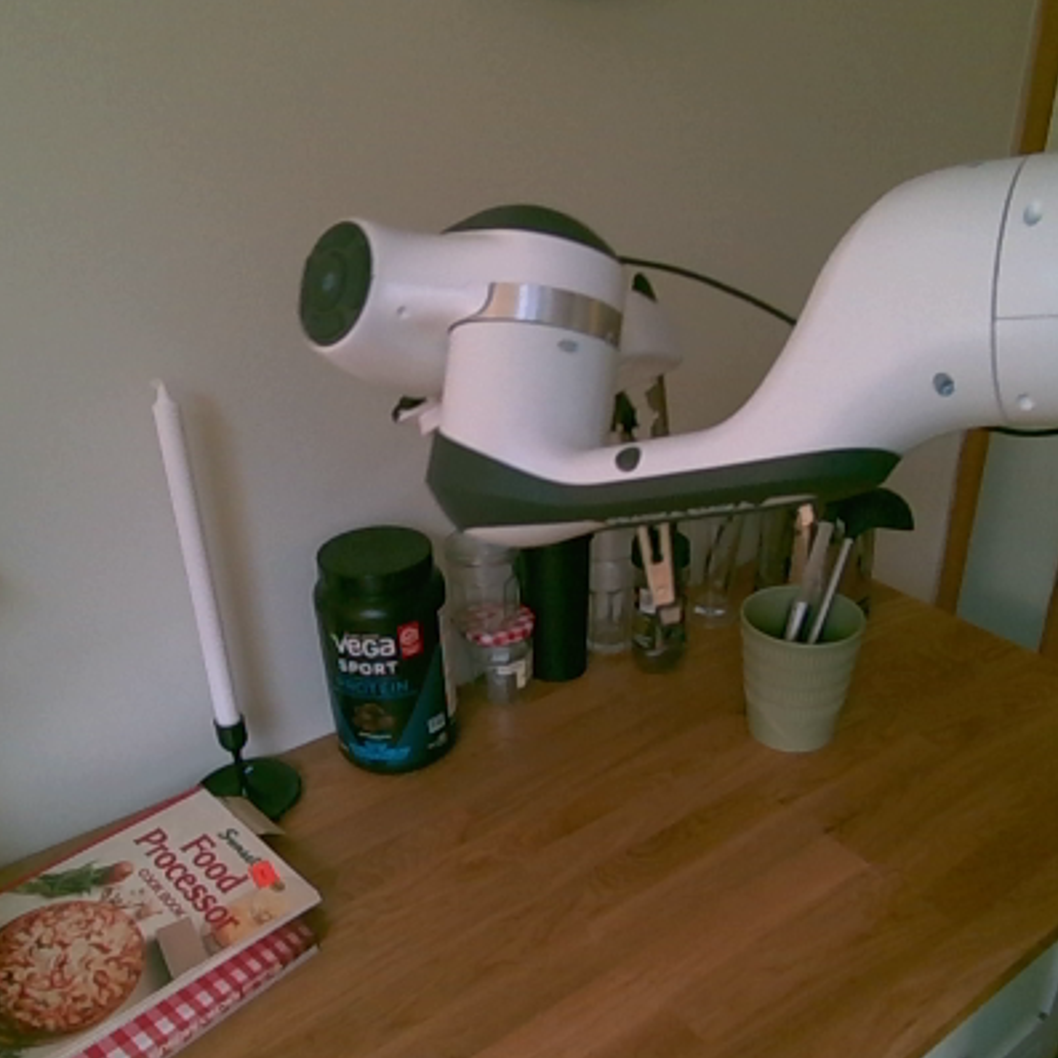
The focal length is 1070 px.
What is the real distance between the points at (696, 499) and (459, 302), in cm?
16.9
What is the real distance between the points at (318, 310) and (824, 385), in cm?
28.6
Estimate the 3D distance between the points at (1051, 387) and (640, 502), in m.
0.190
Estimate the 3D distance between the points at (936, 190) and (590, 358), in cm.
19.4
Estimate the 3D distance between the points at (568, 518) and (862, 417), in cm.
16.1
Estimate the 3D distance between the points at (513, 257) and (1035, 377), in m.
0.269
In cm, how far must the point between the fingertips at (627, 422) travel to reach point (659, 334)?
16.8
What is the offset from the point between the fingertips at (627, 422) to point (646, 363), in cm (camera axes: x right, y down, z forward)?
0.2, -0.5, -17.6
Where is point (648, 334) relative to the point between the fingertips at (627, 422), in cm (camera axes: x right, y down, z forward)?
0.3, -2.4, -17.6
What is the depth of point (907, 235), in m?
0.436
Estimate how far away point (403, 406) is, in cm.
76.0
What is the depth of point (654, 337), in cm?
70.7
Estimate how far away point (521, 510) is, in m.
0.557
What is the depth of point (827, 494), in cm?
50.1
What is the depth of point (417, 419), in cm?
77.9
